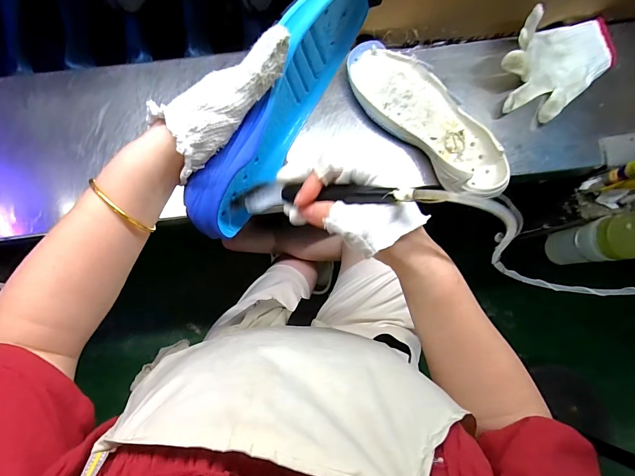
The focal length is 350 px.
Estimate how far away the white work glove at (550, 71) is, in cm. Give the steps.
Endpoints: (539, 3), (539, 123)
Real span: about 17.3 cm
Span in the image = 123 - 3 = 120 px
Depth = focal length * real span / span in the image = 350 * 17.3 / 120 = 50.5 cm
